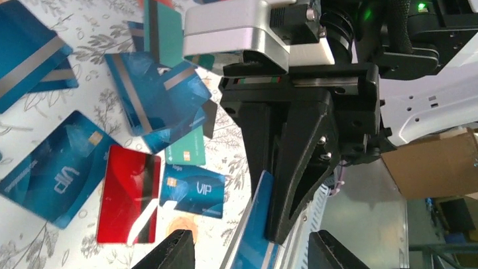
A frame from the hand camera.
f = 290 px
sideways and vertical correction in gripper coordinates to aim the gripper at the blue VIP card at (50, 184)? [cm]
left: 15.4; down: 5.0
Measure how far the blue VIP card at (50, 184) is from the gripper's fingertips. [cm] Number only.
19.6
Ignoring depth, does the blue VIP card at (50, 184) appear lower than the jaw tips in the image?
no
